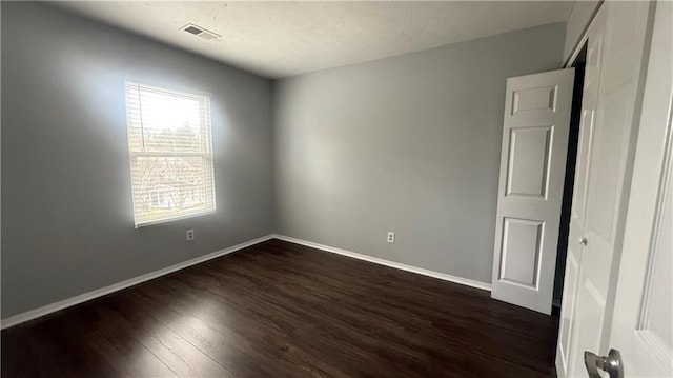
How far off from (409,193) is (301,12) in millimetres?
2120

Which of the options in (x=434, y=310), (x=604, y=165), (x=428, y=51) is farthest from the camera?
(x=428, y=51)

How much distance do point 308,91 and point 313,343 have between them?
3.15 metres

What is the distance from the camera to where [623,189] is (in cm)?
70

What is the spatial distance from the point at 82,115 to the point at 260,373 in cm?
261

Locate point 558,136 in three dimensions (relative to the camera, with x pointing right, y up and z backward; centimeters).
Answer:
(180, 43, -215)

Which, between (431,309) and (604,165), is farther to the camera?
(431,309)

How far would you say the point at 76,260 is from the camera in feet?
7.86

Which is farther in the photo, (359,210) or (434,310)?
(359,210)

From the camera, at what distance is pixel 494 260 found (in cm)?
254

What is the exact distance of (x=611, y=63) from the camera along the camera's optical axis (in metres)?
0.99

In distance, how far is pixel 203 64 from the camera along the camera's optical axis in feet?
10.6

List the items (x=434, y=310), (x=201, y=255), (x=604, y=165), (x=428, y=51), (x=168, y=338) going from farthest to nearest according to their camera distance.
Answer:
(x=201, y=255), (x=428, y=51), (x=434, y=310), (x=168, y=338), (x=604, y=165)

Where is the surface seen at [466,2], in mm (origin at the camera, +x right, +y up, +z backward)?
(994, 1424, -2029)

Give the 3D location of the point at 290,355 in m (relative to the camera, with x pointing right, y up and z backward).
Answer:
(-0.31, -1.14, -1.82)

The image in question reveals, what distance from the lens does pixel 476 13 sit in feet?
7.11

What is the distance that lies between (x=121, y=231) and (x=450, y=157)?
347 cm

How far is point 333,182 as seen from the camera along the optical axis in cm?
373

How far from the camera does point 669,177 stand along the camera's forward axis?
45cm

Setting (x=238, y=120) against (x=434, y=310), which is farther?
(x=238, y=120)

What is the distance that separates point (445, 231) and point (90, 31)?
12.8ft

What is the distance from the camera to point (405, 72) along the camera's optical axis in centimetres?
303

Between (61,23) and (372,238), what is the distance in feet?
11.9
